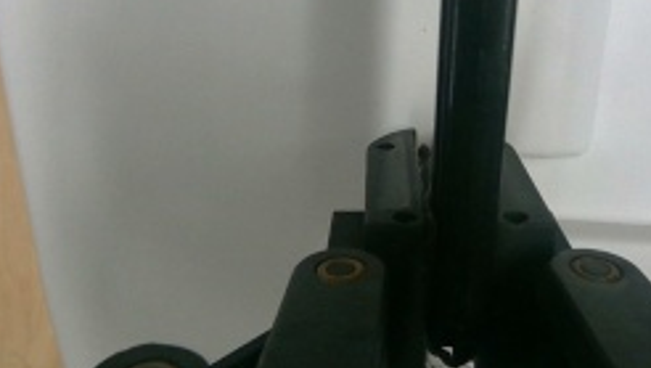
More than 10 cm between the camera and pixel 633,218?
a. Yes
b. No
=> a
depth of pixel 363,311
a. 7 cm
b. 4 cm
=> a
I'd like the distance from the camera to pixel 490,266.
a. 21 cm
b. 8 cm
c. 13 cm
d. 34 cm
=> b
Pixel 416,260 — depth?
a. 12 cm
b. 8 cm
=> b
What distance separates pixel 527,146 from the camera?
a. 9 cm
b. 17 cm
c. 32 cm
d. 61 cm
=> b
